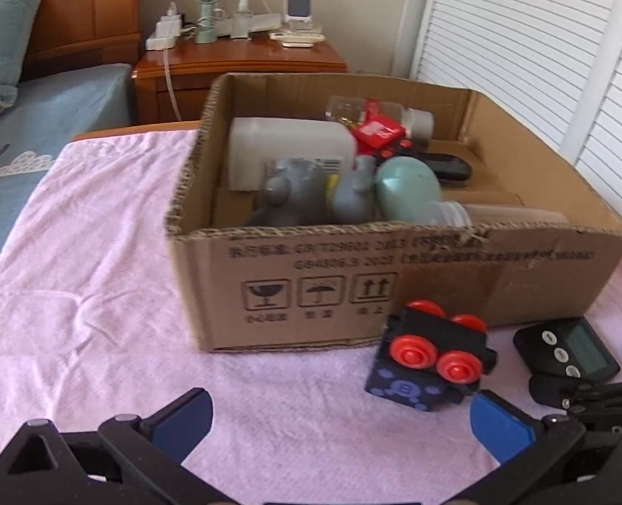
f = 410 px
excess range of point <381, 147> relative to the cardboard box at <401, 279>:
4.2 in
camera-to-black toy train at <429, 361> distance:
6.4 in
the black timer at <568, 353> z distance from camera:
8.1 in
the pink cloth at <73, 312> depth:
8.4 in
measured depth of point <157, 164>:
13.4 in
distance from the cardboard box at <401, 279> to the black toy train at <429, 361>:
1.6 in
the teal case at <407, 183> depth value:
9.1 in
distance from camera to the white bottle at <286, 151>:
10.1 in
